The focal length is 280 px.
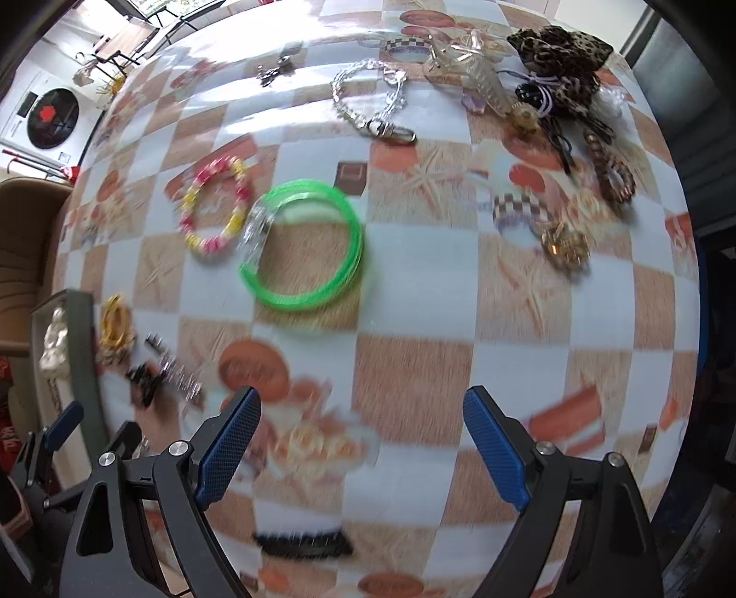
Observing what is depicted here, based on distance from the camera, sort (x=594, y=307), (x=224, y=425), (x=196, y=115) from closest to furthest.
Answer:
(x=224, y=425), (x=594, y=307), (x=196, y=115)

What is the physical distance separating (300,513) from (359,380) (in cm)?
10.9

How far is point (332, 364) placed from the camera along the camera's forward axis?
0.523 feet

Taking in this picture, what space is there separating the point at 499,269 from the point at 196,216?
0.691ft

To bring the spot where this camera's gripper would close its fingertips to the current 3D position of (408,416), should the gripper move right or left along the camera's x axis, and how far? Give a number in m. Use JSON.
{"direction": "right", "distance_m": 0.026}

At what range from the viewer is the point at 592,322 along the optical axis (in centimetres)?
13.7

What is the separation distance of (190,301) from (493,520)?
263mm

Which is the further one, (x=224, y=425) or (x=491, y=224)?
(x=491, y=224)

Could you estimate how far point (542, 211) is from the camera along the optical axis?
5.68 inches

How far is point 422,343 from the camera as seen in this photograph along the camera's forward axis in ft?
0.502

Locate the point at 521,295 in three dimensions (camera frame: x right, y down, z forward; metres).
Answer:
(0.094, -0.011, 0.146)

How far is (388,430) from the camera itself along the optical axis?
15.3 cm

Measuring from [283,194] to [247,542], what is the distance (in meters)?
0.270

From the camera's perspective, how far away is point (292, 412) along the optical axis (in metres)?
0.162

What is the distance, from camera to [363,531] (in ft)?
0.498

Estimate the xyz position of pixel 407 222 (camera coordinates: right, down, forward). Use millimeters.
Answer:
(27, -53, 156)

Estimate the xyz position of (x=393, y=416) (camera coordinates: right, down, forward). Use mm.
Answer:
(19, 58, 153)

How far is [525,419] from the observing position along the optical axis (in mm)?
142

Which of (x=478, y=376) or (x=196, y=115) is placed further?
(x=196, y=115)

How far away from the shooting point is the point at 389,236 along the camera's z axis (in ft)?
0.517

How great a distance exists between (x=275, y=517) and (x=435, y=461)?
0.123 metres

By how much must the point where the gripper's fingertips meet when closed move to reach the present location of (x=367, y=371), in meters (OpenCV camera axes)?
(0.003, -0.005, 0.027)

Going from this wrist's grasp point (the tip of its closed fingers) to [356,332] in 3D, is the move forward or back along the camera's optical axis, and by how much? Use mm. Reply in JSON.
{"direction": "forward", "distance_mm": 29}

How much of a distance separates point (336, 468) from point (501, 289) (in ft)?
0.477

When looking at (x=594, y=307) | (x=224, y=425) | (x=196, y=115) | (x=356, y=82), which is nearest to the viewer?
(x=224, y=425)

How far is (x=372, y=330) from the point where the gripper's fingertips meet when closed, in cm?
4.0
